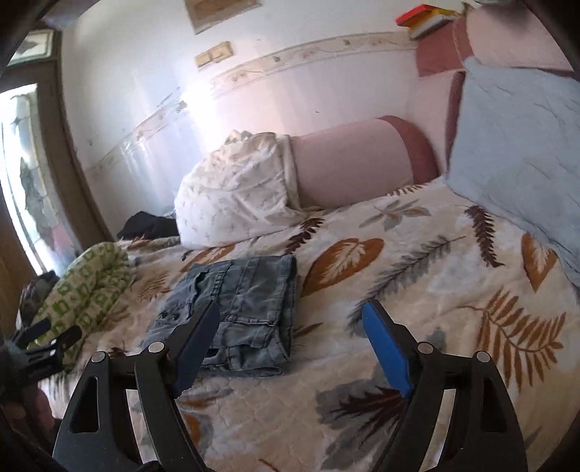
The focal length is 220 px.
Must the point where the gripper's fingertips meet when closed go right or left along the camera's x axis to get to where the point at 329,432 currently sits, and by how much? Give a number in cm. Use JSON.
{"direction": "right", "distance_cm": 3.7}

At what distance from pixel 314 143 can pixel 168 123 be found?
71.7 centimetres

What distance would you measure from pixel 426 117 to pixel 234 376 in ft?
2.775

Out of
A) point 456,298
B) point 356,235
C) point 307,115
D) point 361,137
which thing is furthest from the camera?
point 307,115

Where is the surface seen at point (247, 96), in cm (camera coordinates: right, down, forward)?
(-16.7, -58.9, 75.5)

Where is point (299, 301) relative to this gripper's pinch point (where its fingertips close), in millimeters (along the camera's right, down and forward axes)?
(17, 54, 204)

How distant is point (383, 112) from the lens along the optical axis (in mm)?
724

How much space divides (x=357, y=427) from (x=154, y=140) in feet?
4.005

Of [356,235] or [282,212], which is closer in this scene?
[356,235]

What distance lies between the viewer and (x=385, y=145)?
1.832 ft

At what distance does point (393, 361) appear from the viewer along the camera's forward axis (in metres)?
0.073

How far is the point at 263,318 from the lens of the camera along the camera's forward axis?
0.884 feet

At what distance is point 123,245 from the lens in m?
0.716

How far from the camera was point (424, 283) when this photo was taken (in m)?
0.264

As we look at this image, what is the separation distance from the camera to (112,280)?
1.687 ft

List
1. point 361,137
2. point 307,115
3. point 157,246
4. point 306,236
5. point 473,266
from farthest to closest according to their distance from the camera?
point 307,115 → point 157,246 → point 361,137 → point 306,236 → point 473,266

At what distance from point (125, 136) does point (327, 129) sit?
1036 millimetres

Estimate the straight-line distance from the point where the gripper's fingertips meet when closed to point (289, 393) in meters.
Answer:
0.141

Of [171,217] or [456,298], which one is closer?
[456,298]

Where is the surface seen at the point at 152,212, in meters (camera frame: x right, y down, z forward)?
(-0.748, -0.162, 1.063)

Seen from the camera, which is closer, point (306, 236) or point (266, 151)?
point (306, 236)

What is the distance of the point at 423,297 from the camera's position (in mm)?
245

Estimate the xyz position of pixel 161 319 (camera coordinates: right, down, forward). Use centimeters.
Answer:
(-20.0, 12.1, 29.6)

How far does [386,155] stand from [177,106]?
897 millimetres

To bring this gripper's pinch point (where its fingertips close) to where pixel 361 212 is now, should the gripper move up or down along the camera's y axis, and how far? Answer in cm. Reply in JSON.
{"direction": "up", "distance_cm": 10.9}

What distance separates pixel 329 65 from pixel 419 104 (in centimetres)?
37.5

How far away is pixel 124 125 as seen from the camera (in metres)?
0.826
